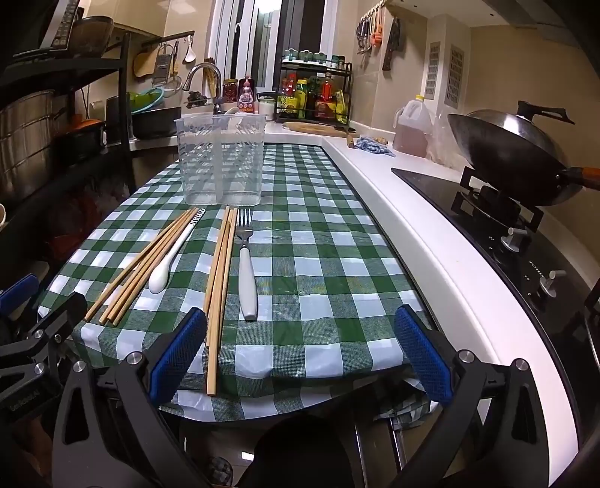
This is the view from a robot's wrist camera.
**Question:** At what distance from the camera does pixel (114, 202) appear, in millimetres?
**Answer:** Roughly 773 millimetres

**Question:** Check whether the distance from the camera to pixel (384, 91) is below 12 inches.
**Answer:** No

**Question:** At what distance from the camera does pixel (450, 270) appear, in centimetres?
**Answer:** Roughly 19.3 centimetres

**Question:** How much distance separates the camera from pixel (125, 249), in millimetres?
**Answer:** Roughly 256 millimetres

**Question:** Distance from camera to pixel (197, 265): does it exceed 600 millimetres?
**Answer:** No

